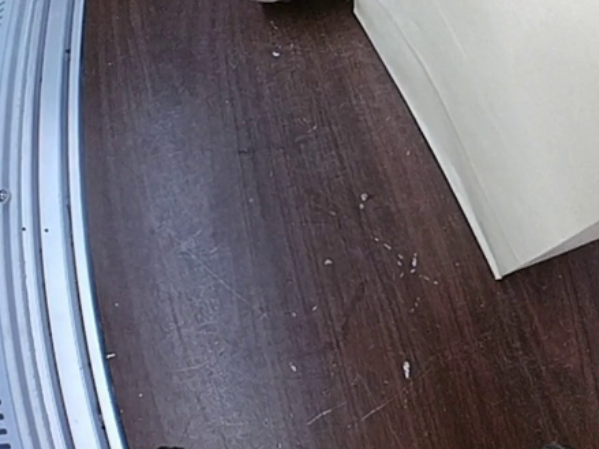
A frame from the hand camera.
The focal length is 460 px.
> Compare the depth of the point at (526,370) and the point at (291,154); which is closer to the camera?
the point at (526,370)
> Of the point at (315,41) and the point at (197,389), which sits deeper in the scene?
the point at (315,41)
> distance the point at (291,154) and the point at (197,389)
0.155 m
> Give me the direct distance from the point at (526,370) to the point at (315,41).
0.254 m
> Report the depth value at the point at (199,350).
0.267 m
